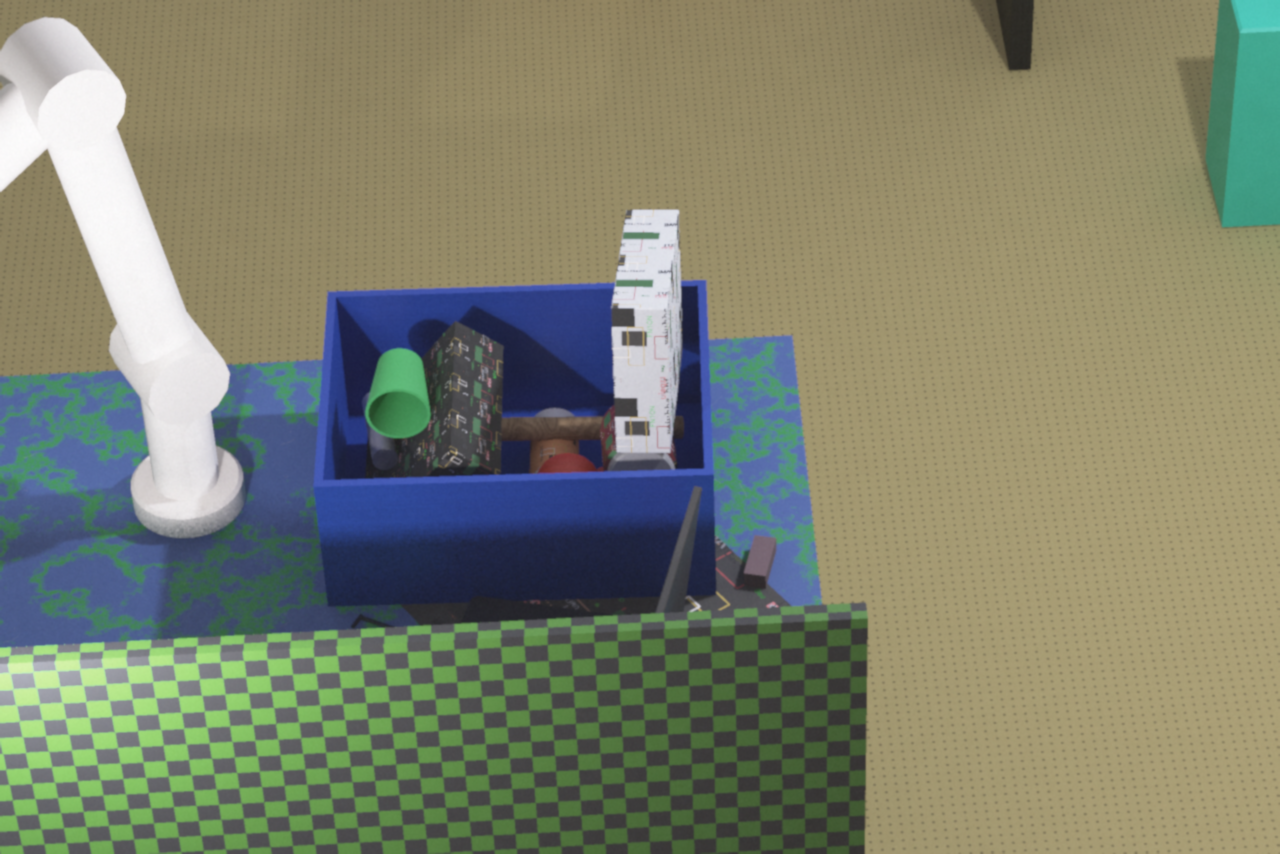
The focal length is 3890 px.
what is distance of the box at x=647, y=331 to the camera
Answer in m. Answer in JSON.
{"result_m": 3.85}

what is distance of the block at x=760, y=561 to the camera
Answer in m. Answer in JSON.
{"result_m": 4.01}

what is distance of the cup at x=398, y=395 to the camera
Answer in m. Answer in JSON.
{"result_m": 4.05}

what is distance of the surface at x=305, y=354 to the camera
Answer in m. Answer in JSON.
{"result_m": 5.28}

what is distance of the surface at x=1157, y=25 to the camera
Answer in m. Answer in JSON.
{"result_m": 5.77}

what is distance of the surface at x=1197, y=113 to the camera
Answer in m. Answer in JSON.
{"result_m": 5.61}

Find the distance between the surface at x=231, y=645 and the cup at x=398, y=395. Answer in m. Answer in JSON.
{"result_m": 0.64}

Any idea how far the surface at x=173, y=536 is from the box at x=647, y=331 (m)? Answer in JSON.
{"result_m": 0.59}

